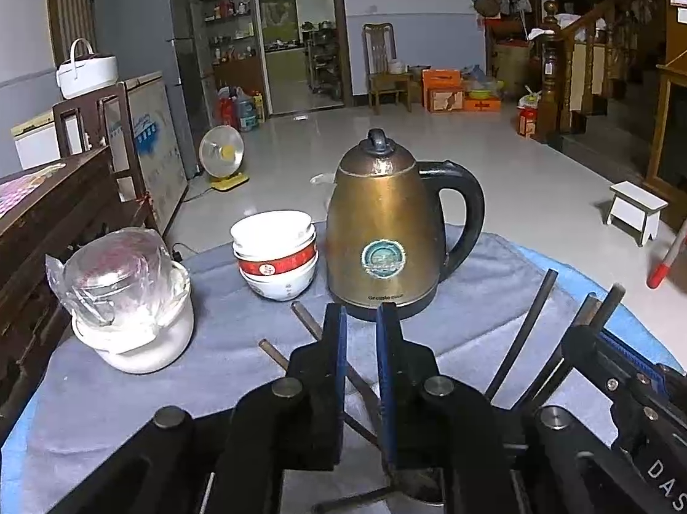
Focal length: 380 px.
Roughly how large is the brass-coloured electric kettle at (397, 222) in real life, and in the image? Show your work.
True size ≈ 22.1 cm
Opposite edges: (355, 316), (426, 162)
Apparent size = √((426 - 355)² + (316 - 162)²) = 170 px
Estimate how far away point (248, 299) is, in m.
0.551
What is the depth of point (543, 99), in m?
2.851
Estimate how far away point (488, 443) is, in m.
0.061
